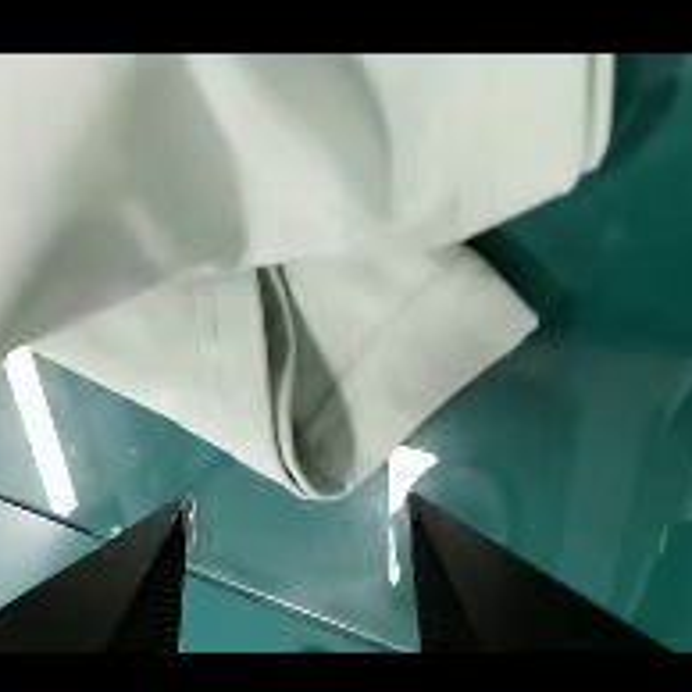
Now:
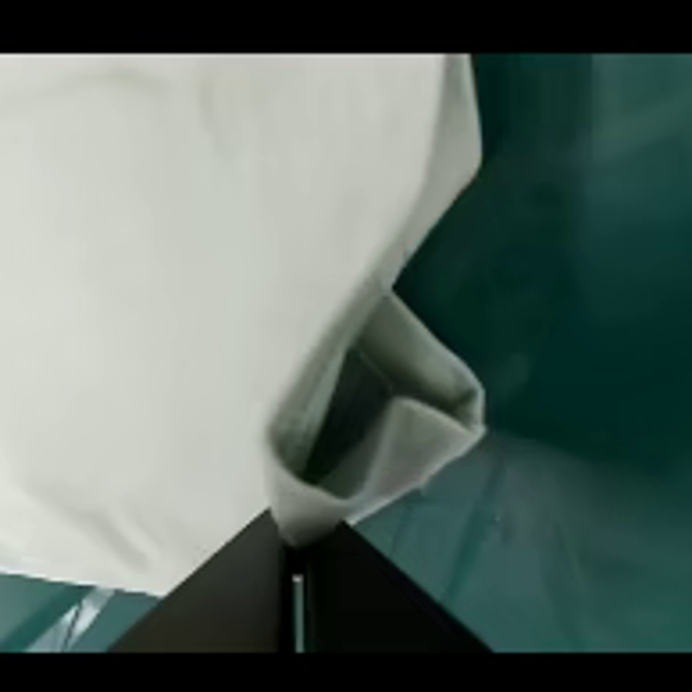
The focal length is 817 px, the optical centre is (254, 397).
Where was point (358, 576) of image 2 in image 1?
on the gripper
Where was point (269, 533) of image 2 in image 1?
on the gripper
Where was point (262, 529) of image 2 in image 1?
on the gripper
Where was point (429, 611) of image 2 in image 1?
on the gripper
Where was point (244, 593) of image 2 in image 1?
on the gripper
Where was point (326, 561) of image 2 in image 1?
on the gripper
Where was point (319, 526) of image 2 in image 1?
on the gripper
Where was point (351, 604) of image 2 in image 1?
on the gripper
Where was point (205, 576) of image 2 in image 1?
on the gripper
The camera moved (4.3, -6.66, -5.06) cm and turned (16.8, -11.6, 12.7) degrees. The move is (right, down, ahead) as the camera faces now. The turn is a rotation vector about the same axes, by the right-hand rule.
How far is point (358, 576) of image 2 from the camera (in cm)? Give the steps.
Match in image 1: it moves with the camera, so can't triangulate
Estimated depth: about 12.5 cm
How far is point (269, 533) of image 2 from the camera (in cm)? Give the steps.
Match in image 1: it moves with the camera, so can't triangulate
Estimated depth: about 14.5 cm
